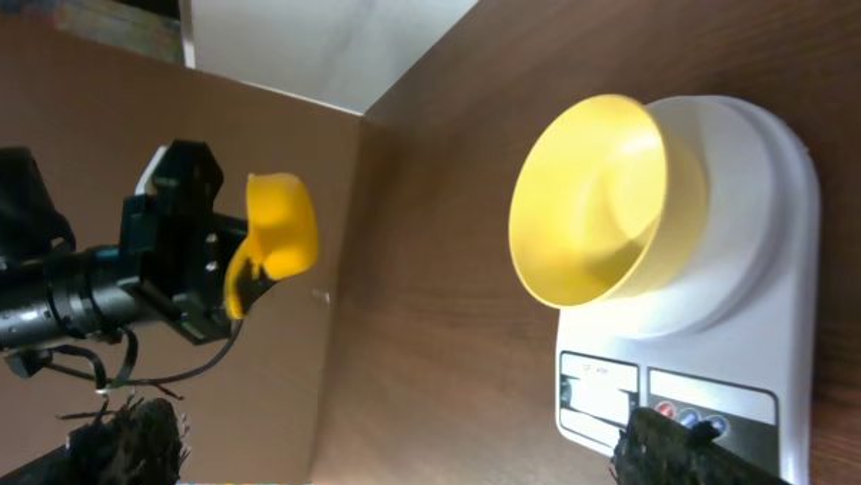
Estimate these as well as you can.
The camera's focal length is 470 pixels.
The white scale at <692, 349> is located 9 inches from the end effector's fingertips.
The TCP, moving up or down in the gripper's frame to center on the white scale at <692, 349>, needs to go 3 inches down.
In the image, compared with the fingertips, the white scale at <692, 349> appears higher.
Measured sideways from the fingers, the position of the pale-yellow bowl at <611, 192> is 5 inches to the right.
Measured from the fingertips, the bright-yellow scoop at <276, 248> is 8 inches away.
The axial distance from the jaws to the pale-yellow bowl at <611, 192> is 8 inches.
